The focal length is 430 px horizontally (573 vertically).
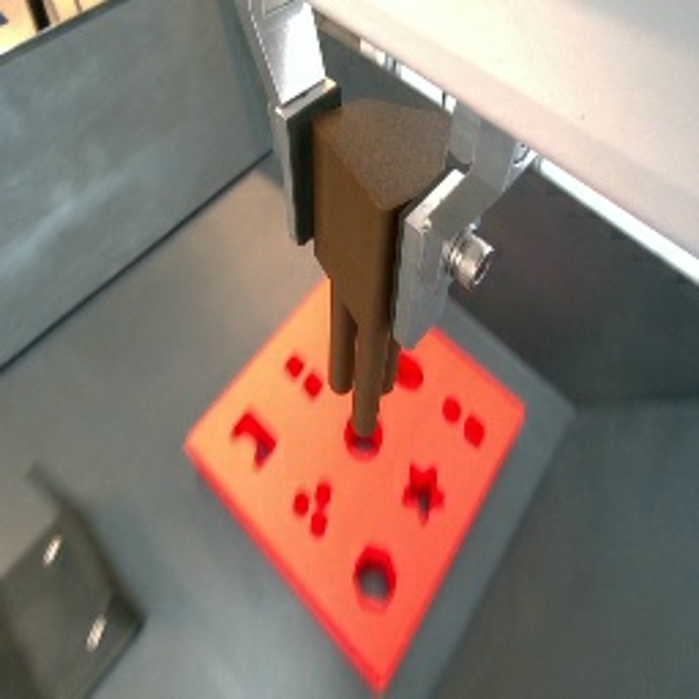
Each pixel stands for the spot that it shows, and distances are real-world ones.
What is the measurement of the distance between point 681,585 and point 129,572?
44.3 centimetres

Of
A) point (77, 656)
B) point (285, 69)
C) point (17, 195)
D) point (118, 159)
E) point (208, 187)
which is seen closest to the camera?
point (285, 69)

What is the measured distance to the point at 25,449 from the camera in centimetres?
43.7

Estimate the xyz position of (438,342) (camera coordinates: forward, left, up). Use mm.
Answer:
(442, -100, 5)

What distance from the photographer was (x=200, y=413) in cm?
45.9

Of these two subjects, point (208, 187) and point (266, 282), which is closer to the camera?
point (266, 282)

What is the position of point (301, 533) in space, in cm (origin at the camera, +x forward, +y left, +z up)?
(35.8, 3.4, -11.7)

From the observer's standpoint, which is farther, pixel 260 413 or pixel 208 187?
pixel 208 187

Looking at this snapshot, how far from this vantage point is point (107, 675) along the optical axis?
0.355 metres

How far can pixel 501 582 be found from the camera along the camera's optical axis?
14.96 inches

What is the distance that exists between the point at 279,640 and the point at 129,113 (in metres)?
0.497

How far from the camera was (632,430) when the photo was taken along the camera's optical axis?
40.4 cm

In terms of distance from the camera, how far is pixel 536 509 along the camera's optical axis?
1.347ft

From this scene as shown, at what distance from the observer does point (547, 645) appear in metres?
0.319

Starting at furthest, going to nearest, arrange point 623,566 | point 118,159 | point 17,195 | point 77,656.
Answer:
point 118,159 → point 17,195 → point 77,656 → point 623,566

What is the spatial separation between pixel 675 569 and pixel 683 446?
0.096 metres

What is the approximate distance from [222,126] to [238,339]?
25.3 cm

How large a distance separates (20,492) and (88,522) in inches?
3.19

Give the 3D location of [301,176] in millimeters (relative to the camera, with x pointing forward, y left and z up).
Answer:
(135, 13, 41)

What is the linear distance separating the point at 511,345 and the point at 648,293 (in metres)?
0.146

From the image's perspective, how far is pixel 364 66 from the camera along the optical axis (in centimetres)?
49.6

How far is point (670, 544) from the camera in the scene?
0.315 meters

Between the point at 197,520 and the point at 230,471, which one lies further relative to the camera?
the point at 197,520
